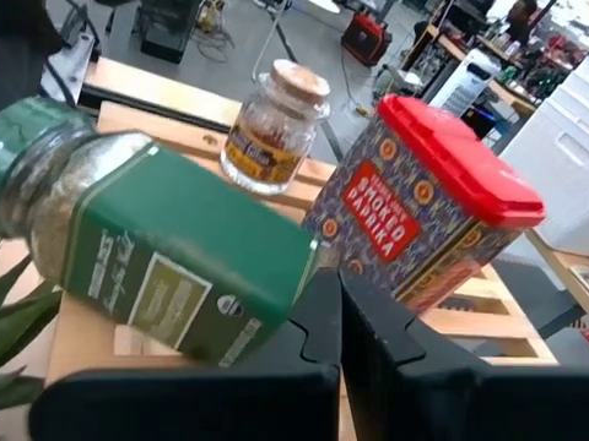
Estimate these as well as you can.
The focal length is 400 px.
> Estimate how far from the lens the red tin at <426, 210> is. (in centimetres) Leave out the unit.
13.5
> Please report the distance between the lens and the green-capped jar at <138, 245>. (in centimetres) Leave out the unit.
10.0
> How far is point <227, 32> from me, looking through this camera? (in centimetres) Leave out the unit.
294.7
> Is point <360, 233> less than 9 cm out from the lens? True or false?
false
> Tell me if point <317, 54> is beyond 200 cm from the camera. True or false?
true
